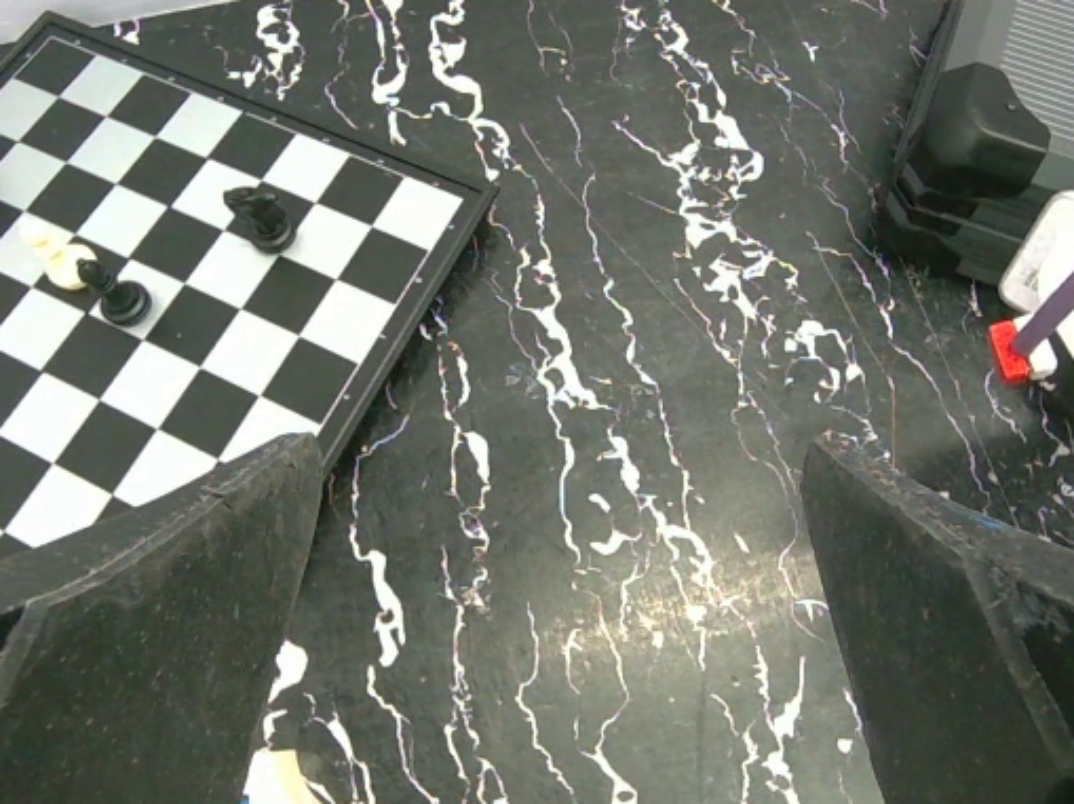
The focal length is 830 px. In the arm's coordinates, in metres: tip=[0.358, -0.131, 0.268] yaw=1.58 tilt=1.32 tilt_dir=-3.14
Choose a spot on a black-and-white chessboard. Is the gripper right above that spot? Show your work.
Black-and-white chessboard: pixel (60, 418)
Spot straight below the gripper: (566, 637)
Gap right in the image ≈ -0.246 m
Gap up in the image ≈ 0.097 m
Image right, in the arm's axes = (cos(yaw), sin(yaw)) = (cos(1.58), sin(1.58)) = (-0.009, 1.000)
Image up, in the arm's axes = (-sin(yaw), cos(yaw)) = (-1.000, -0.009)
Move = gap right × image right + gap up × image up = -0.246 × (-0.009, 1.000) + 0.097 × (-1.000, -0.009) = (-0.095, -0.247) m
Target = tip + move = (0.358, -0.131) + (-0.095, -0.247) = (0.263, -0.378) m
Distance to move = √((-0.095)² + (-0.247)²) = 0.265 m
Lined up (within 0.02 m)? 0.265 ≥ 0.02, so no
